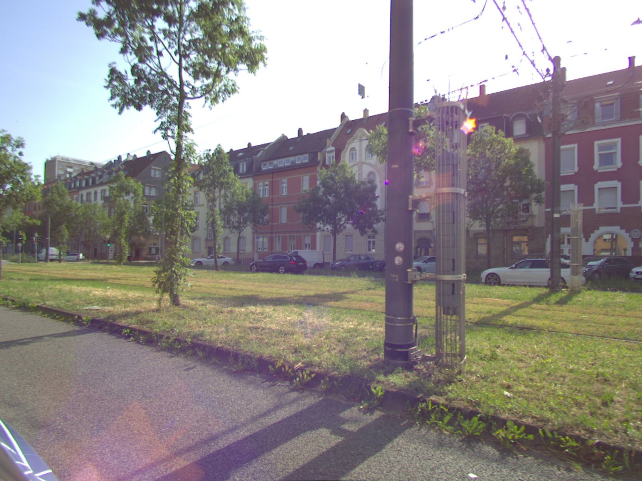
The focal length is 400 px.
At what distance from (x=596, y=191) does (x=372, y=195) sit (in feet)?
55.8

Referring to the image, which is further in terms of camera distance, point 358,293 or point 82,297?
point 358,293

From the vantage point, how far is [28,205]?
18089 millimetres

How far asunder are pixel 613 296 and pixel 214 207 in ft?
176

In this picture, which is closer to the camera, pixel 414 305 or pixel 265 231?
pixel 414 305

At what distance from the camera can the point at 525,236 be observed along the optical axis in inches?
1306

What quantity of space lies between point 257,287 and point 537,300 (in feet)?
33.4

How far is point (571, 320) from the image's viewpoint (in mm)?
8156

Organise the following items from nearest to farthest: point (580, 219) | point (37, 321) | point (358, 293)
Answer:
point (37, 321), point (358, 293), point (580, 219)

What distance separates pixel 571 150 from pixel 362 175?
1949cm

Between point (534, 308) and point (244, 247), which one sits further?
point (244, 247)

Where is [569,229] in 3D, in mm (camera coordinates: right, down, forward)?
(19530, -816, 31091)

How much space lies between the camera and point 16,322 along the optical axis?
27.6 ft

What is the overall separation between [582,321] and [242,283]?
46.4 feet

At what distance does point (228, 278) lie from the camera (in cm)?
2267

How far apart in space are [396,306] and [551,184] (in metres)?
8.14

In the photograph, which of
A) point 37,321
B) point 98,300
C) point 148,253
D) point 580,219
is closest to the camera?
point 37,321

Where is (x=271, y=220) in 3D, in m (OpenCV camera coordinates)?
(-6.46, -2.52, 51.88)

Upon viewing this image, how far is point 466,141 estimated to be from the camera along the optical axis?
428cm

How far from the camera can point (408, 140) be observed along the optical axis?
4.63 metres

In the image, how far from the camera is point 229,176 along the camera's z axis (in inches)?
989

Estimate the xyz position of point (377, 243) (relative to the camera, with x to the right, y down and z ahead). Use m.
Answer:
(5.90, 0.36, 41.73)

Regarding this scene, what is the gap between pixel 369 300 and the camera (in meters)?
11.5
